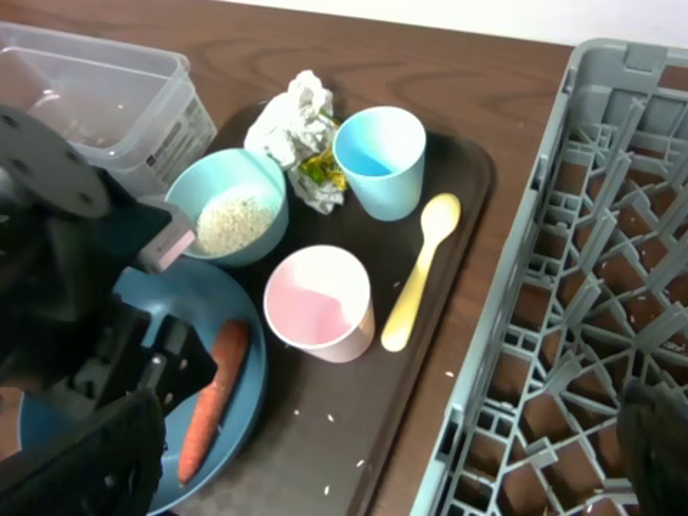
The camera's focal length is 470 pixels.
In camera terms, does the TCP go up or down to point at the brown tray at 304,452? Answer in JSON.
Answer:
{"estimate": "down"}
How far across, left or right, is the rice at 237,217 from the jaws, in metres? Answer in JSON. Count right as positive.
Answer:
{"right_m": -0.145}
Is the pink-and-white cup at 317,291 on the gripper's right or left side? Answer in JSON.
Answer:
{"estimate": "left"}
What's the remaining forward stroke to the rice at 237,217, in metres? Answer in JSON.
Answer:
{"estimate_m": 0.361}
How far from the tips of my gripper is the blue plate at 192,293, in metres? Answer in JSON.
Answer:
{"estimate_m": 0.360}
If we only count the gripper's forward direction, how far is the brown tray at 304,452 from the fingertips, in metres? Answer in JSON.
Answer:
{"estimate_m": 0.192}
